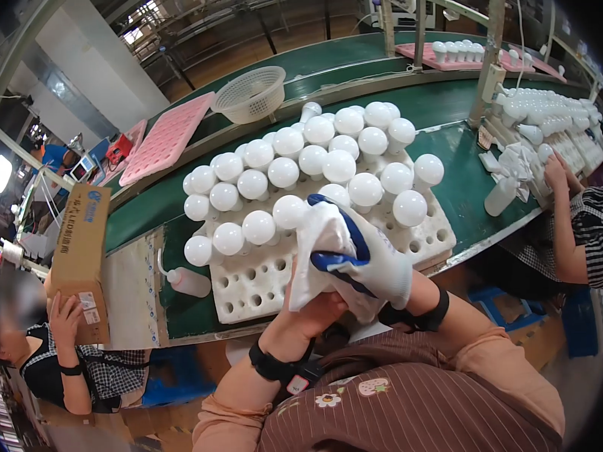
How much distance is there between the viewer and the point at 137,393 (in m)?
0.600

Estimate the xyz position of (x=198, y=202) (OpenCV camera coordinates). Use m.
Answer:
(-0.237, -0.056, 0.498)

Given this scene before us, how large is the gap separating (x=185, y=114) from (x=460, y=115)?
1.160 m

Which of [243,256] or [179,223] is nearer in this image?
[243,256]

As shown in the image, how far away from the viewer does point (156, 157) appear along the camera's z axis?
28.03 inches

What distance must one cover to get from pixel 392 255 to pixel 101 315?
699 mm

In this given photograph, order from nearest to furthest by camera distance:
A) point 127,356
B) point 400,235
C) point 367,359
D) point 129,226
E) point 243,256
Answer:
point 367,359 < point 400,235 < point 243,256 < point 127,356 < point 129,226

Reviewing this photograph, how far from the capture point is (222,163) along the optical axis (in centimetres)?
47.1

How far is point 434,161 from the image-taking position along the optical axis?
0.411 m

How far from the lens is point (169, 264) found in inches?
25.11

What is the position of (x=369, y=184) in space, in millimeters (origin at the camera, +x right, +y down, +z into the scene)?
(129, -78, 419)

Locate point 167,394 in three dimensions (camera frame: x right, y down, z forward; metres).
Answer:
(-0.741, 0.957, 0.886)

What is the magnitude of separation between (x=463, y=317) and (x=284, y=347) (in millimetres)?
263

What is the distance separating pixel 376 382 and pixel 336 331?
66.8cm

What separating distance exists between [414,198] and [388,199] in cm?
10.2

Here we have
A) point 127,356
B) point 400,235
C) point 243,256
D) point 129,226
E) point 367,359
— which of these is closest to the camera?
point 367,359

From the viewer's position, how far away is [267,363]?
281mm

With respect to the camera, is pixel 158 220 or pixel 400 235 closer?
pixel 400 235

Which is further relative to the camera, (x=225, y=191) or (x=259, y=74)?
(x=259, y=74)

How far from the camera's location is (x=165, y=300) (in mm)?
582

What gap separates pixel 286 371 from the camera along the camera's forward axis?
0.927 feet

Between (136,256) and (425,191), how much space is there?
91.5cm

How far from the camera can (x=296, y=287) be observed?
24.0 centimetres
